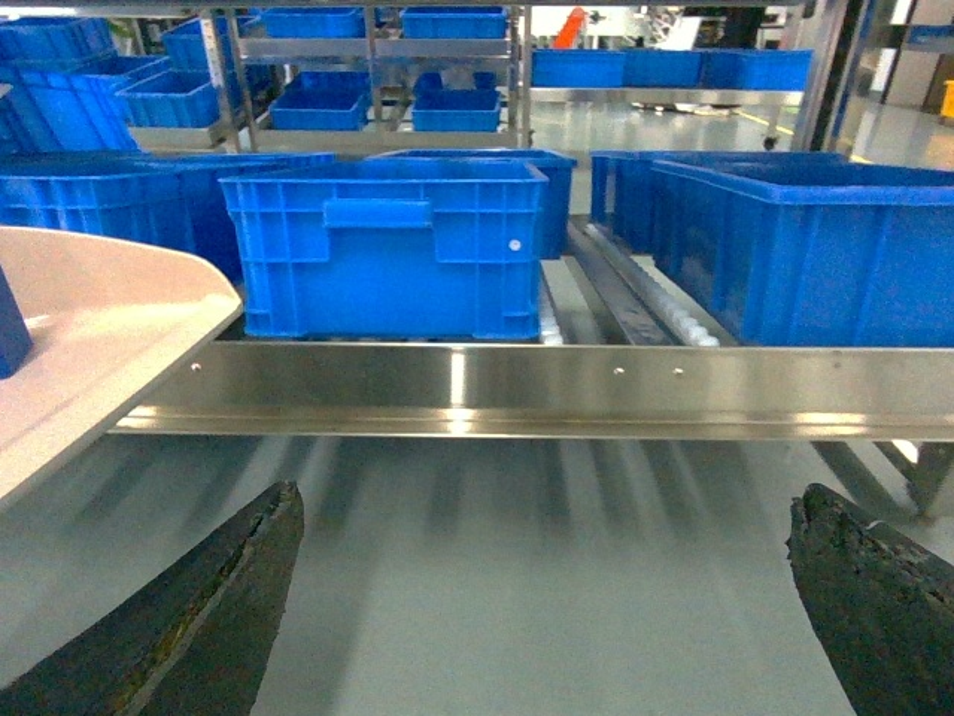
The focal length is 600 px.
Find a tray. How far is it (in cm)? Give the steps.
Position in the image: (389, 246)
Edge pixels: (239, 246), (541, 246)
Size in pixels = 541 - 239 = 302 px
Actual size ≈ 28.8 cm
Depth = focal length * actual size / size in pixels = 600 * 28.8 / 302 = 57.2 cm
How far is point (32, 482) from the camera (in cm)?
21.8
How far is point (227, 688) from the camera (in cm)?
7.9
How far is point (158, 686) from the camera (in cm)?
6.5
